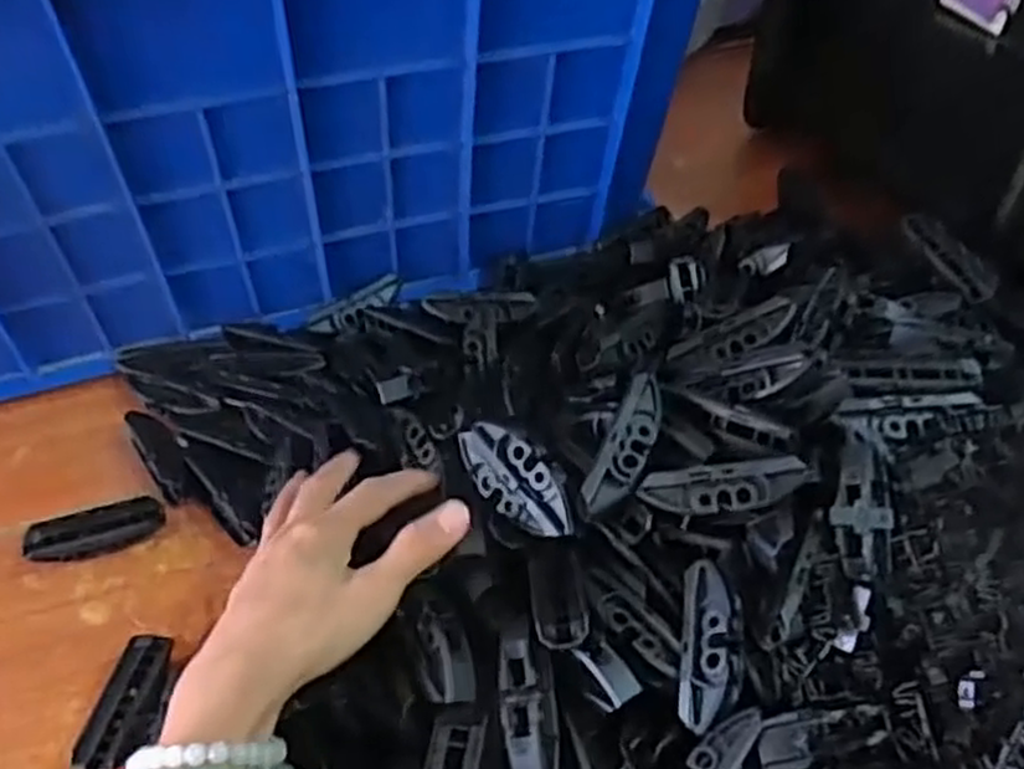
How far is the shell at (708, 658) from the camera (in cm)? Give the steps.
Opposite edges: (707, 559), (700, 736)
Physical span: about 7.3 cm
Span in pixels = sqrt((707 - 700)^2 + (736 - 559)^2) = 177 px
Focal length: about 910 px
Depth = focal length * physical span / span in pixels = 910 * 7.3 / 177 = 37.5 cm
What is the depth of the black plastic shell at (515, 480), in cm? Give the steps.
Opposite edges: (471, 425), (570, 536)
Physical span: about 6.8 cm
Span in pixels = sqrt((570 - 471)^2 + (536 - 425)^2) = 149 px
Depth = focal length * physical span / span in pixels = 910 * 6.8 / 149 = 41.5 cm
